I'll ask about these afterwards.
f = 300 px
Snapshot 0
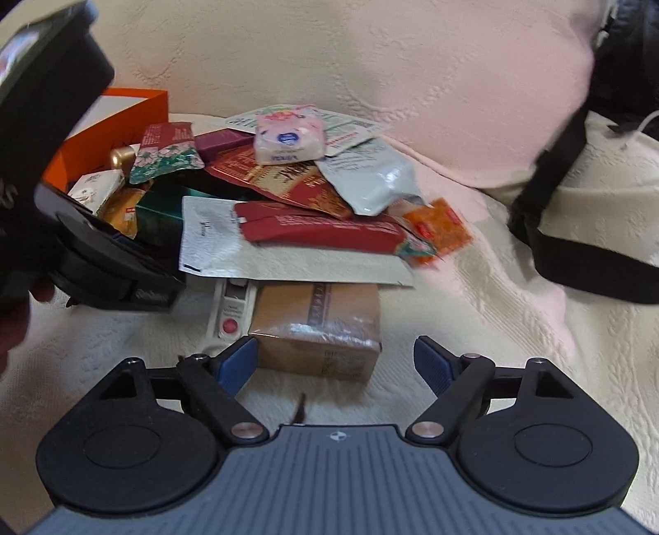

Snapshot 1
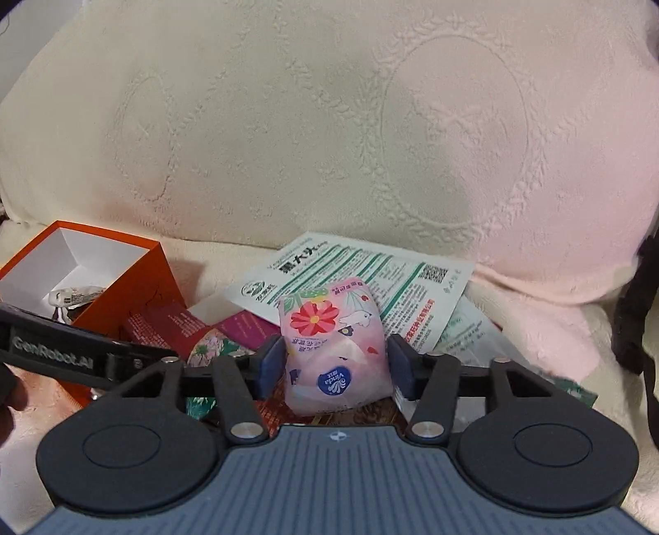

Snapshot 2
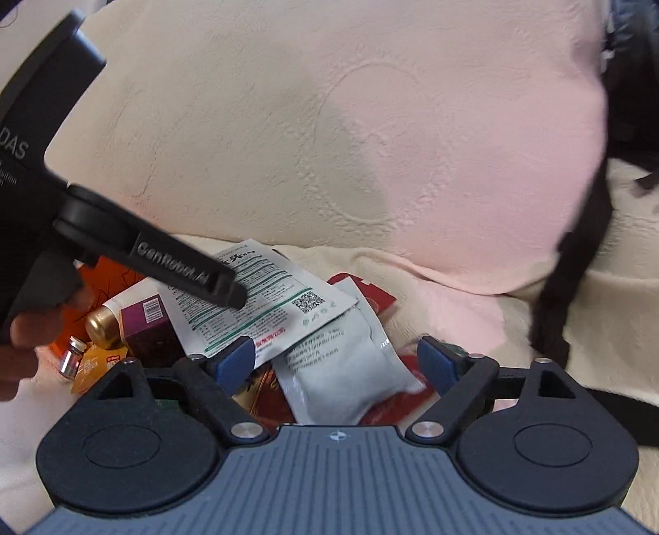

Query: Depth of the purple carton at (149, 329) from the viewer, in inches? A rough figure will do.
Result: 9 in
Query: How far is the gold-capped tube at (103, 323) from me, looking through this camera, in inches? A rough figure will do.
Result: 9 in
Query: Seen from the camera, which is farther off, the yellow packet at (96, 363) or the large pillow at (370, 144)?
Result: The large pillow
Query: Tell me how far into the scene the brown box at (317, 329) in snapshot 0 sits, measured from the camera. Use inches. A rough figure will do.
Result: 6 in
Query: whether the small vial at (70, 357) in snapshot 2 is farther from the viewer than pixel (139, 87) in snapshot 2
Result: No
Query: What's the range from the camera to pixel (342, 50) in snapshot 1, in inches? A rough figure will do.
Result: 9 in
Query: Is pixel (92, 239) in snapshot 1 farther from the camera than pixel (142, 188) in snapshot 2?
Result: No
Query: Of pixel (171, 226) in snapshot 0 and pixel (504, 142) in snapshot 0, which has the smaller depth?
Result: Pixel (171, 226) in snapshot 0
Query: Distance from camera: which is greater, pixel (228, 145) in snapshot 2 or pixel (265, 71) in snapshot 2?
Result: Pixel (228, 145) in snapshot 2
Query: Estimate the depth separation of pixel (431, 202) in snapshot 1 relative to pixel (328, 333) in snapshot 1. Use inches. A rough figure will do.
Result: 4 in
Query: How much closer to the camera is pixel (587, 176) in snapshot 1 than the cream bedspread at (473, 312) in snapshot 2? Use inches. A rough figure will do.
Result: 4 in
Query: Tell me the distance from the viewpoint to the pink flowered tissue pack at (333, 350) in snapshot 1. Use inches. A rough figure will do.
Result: 6 in
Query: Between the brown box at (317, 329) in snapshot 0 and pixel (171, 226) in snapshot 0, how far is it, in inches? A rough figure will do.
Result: 6 in
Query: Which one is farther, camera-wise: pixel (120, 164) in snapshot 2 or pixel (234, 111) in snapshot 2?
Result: Pixel (120, 164) in snapshot 2
